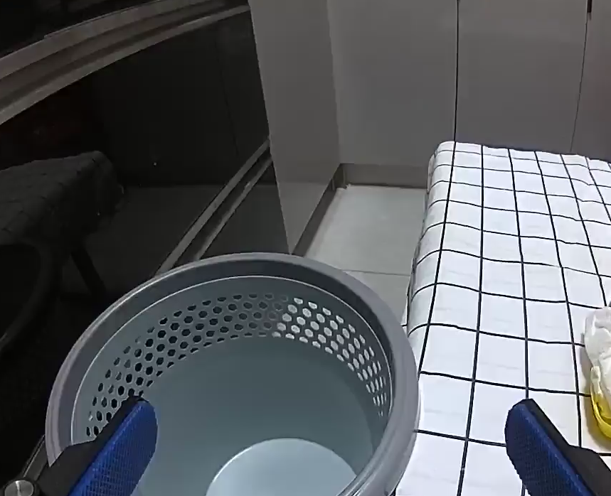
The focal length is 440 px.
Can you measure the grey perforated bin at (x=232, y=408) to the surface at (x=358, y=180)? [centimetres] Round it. around 103 centimetres
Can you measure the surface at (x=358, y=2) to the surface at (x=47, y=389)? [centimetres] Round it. around 112 centimetres
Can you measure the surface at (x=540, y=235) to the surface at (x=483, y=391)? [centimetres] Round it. around 21 centimetres
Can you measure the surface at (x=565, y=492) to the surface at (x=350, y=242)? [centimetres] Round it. around 109 centimetres
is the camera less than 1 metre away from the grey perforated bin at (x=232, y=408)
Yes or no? yes
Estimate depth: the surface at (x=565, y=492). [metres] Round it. around 0.07 metres
